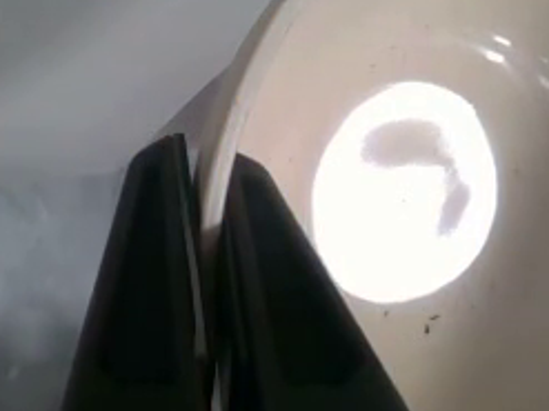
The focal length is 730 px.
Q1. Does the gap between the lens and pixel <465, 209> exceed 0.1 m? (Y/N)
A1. Y

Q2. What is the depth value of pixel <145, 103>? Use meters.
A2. 0.471

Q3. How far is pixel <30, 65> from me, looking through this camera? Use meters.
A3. 0.349

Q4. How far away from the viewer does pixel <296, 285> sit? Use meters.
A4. 0.093

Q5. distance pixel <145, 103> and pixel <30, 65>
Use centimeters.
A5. 12.8

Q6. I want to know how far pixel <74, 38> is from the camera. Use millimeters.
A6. 327

